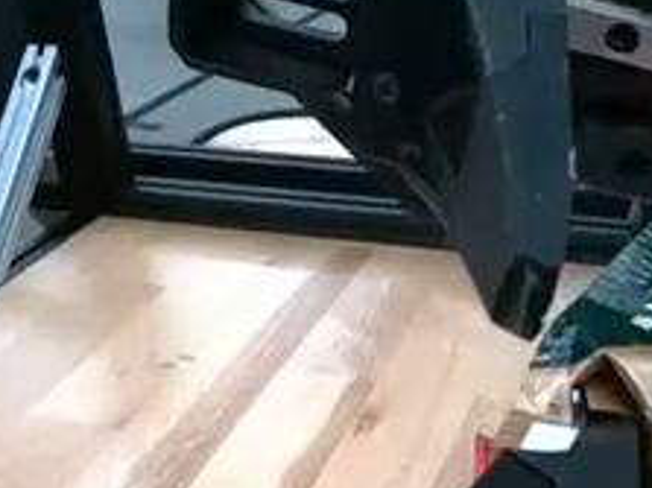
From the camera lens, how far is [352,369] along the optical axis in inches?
17.56

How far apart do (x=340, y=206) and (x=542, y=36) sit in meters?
0.438

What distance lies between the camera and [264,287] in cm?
52.7

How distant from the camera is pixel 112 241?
59.9 cm

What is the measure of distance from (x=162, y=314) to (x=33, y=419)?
8.9 centimetres

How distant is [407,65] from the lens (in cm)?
16.0

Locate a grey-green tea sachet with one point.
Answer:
(650, 287)

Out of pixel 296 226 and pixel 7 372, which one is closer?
pixel 7 372

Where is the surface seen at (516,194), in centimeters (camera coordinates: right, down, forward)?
(2.2, -0.6, 10.8)

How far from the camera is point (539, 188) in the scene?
0.108 m

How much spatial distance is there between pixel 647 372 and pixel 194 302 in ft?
1.451

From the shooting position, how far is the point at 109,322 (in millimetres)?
512

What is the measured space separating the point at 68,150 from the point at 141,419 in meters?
0.231

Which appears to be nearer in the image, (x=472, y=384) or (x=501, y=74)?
(x=501, y=74)

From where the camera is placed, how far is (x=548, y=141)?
0.113 metres

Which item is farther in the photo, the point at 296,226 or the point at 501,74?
the point at 296,226

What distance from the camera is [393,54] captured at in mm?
160

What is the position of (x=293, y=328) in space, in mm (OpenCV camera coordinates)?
(-13, 41, 484)
